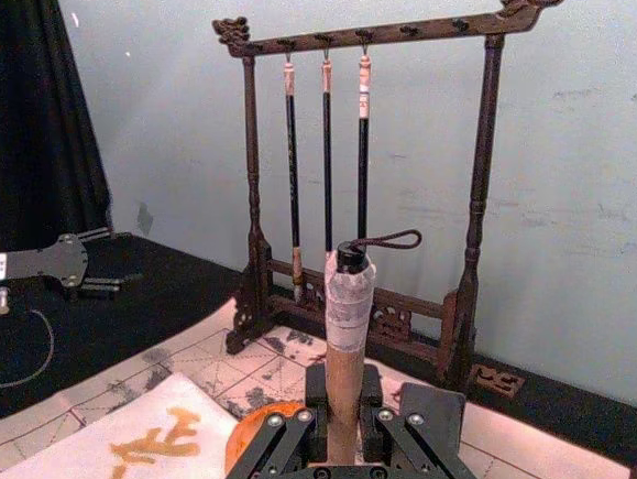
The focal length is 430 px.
Question: Who's closer to the camera, point (63, 324) or point (121, 9)?
Answer: point (63, 324)

Question: Who's closer to the camera, point (66, 439) or point (79, 51)?
Answer: point (66, 439)

Question: Who's closer to the camera, point (46, 372) or point (397, 432)?
Answer: point (397, 432)

